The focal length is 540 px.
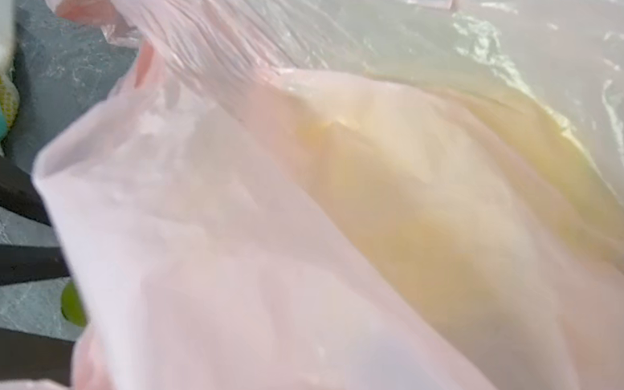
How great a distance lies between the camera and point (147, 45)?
0.16m

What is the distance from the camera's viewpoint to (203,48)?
15.1 cm

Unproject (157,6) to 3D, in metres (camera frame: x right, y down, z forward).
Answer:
(-0.042, -0.046, 0.158)

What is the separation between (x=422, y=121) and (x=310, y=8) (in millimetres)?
43

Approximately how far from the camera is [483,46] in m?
0.14

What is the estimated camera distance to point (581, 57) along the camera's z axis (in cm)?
12.9

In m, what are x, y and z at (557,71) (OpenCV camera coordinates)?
(0.057, -0.026, 0.131)

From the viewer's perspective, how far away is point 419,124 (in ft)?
0.43

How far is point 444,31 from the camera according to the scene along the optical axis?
14.2 cm

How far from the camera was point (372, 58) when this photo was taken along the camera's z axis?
146mm

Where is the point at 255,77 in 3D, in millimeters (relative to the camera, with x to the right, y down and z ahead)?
(-14, -27, 147)

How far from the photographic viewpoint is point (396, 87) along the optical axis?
13.7cm

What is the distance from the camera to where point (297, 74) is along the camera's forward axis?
0.14 metres
